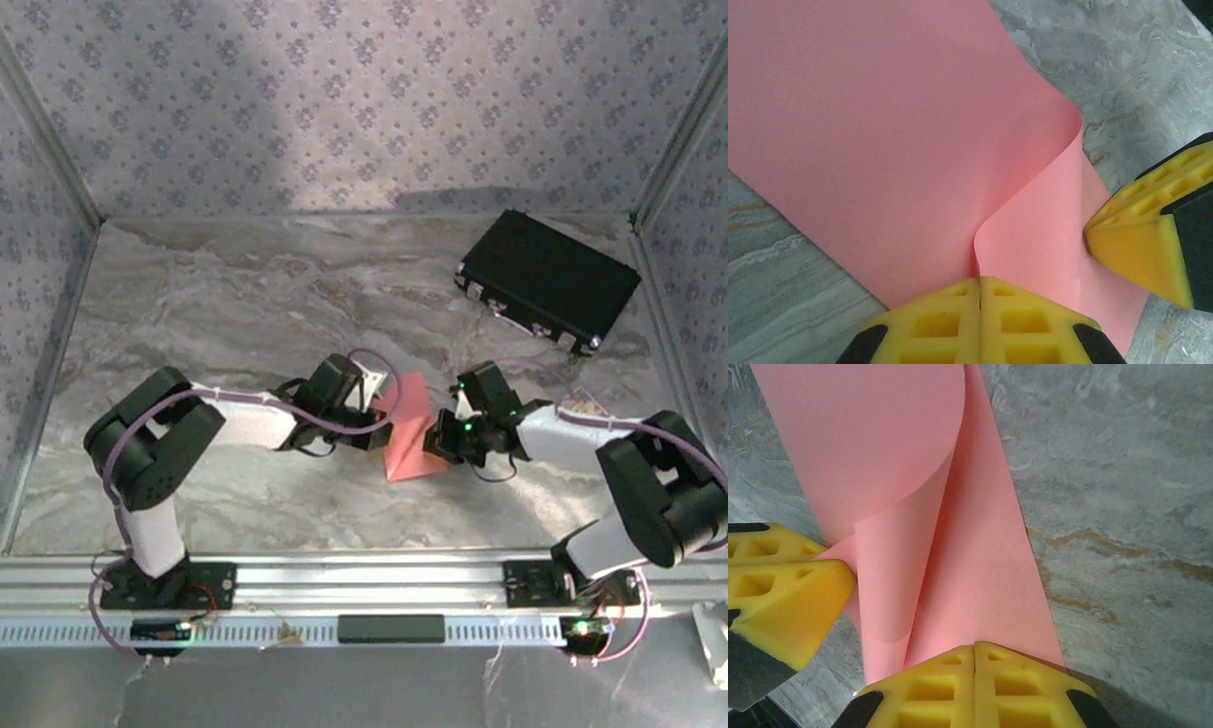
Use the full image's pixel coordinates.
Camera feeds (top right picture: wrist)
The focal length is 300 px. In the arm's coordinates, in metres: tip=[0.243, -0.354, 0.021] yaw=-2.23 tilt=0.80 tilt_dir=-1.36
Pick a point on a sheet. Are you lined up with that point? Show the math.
Sheet: pixel (880, 129)
Spot straight below the gripper: (970, 291)
Gap right in the picture ≈ -0.032 m
Gap up in the picture ≈ 0.049 m
Picture right, in the arm's axes = (cos(yaw), sin(yaw)) = (cos(-2.23), sin(-2.23)) = (-0.612, -0.790)
Picture up, in the arm's axes = (-sin(yaw), cos(yaw)) = (0.790, -0.612)
Move = gap right * picture right + gap up * picture up = -0.032 * (-0.612, -0.790) + 0.049 * (0.790, -0.612) = (0.058, -0.005) m
Target = tip + move = (0.243, -0.354) + (0.058, -0.005) = (0.301, -0.359) m
Length of the move = sqrt(0.058^2 + (-0.005)^2) = 0.058 m
Lined up (within 0.02 m)? 0.058 >= 0.02, so no
